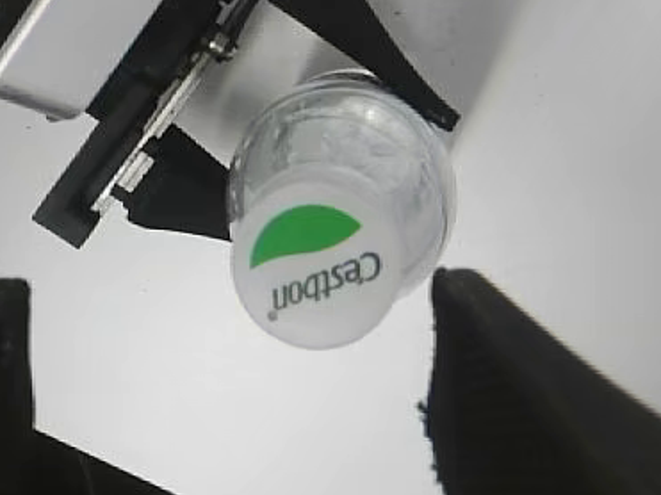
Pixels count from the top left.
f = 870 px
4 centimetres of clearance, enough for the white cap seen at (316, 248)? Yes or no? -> Yes.
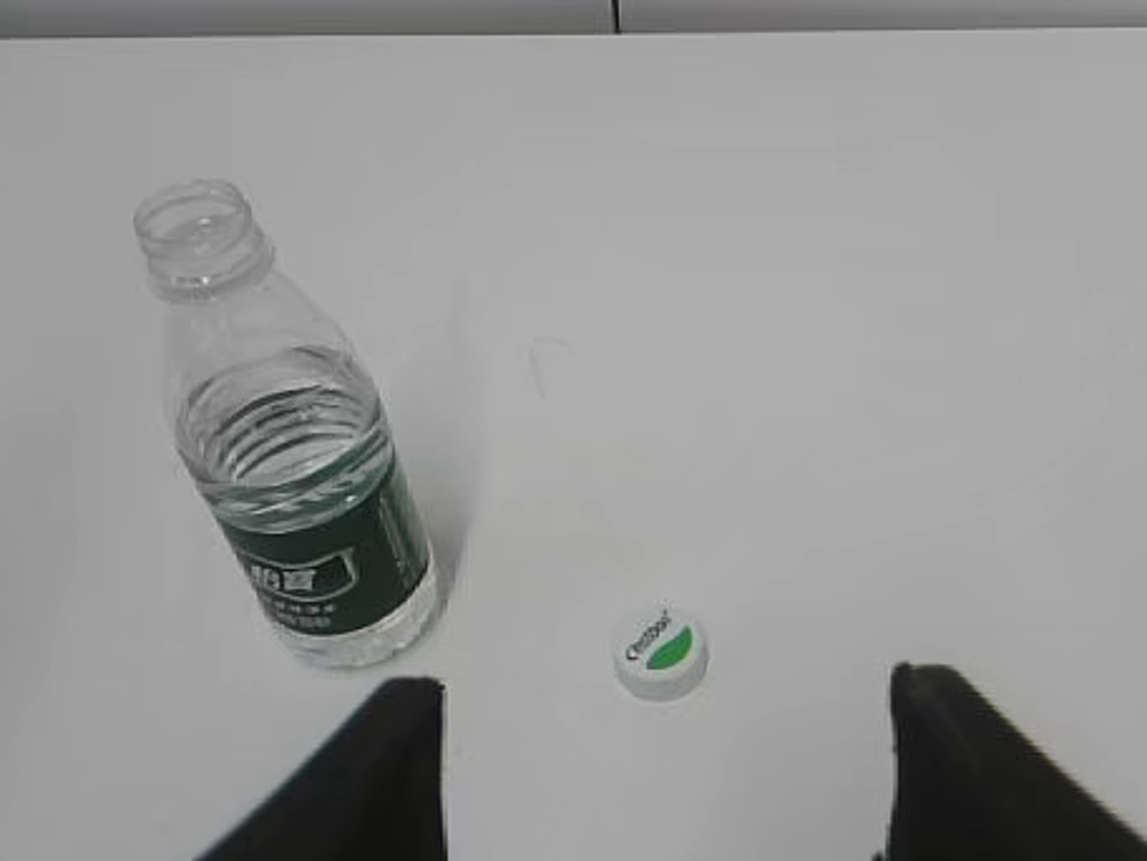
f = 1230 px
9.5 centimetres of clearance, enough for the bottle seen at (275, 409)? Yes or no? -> Yes.
